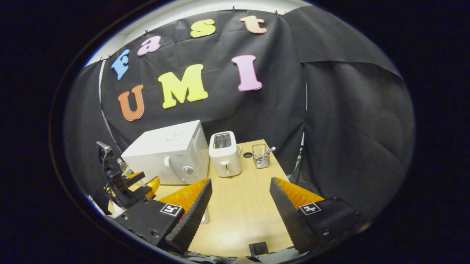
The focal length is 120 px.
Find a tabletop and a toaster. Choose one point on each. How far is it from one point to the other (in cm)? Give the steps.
Tabletop: at (242, 213), depth ~ 34.4 cm
Toaster: at (224, 153), depth ~ 47.6 cm
Difference in the image plane ~ 25.2 cm
Depth difference = 47.6 - 34.4 = 13.2 cm
Straight-line distance = sqrt(difference in the image plane**2 + depth difference**2) = sqrt(25.2**2 + 13.2**2) = 28.4 cm
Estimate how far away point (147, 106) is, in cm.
68.6
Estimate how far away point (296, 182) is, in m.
1.190
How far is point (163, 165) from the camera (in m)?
0.406
